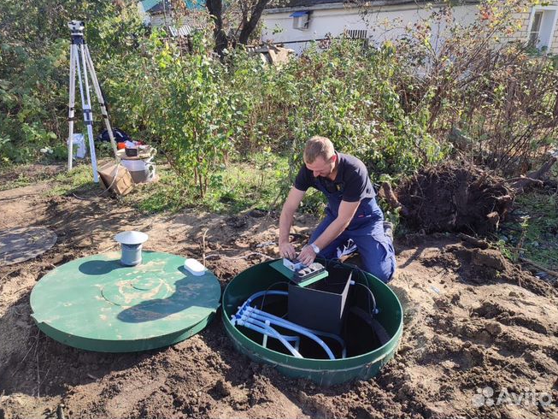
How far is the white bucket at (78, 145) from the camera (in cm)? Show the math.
Edges: (78, 133), (80, 159)
Physical size: about 39.1 cm
Size in pixels = sqrt((80 - 78)^2 + (159 - 133)^2) = 26 px
Focal length: about 420 px
Distance from the camera = focal length * physical size / size in pixels = 420 * 39.1 / 26 = 631.6 cm
